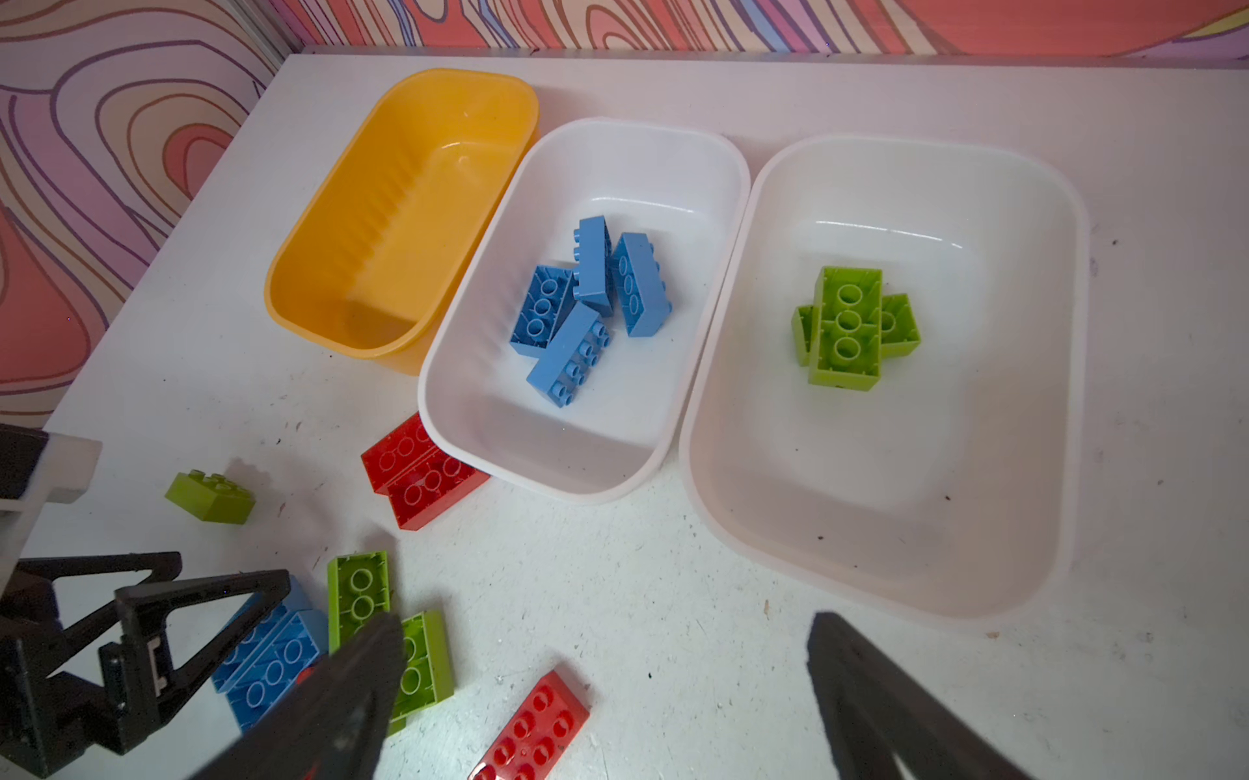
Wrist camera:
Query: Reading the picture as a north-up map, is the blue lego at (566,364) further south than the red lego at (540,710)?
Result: no
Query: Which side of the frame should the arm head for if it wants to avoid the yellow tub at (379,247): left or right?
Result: right
